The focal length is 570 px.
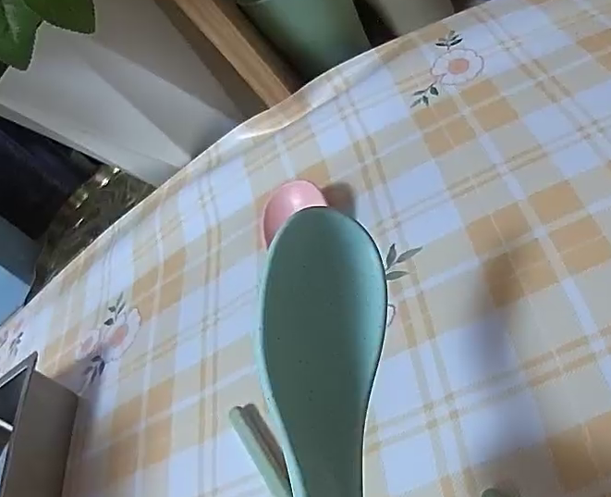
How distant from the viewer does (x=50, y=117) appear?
0.373 meters

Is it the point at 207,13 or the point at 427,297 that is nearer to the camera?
the point at 427,297

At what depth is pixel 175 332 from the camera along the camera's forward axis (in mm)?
309

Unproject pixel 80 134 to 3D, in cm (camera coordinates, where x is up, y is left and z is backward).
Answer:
(9.1, 16.3, -39.6)

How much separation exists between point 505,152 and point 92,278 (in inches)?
12.29

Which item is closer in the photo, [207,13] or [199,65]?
[207,13]

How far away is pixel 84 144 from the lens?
1.345 feet

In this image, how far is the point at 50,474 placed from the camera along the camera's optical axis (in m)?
0.282

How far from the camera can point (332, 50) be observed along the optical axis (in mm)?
391

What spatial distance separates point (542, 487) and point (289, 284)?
95 millimetres

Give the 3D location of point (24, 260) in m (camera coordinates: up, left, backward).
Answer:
(0.002, 0.314, -0.590)

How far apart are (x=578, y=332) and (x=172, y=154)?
0.326 metres

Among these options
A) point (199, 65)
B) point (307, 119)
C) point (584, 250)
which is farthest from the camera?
point (199, 65)

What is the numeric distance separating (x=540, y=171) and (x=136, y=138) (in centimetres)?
28.5

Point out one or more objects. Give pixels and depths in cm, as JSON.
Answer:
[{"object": "green spoon", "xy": [323, 376], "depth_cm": 12.6}]

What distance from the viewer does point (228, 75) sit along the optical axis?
1.355 ft

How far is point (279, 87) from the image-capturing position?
1.221ft

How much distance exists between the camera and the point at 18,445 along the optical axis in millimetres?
271
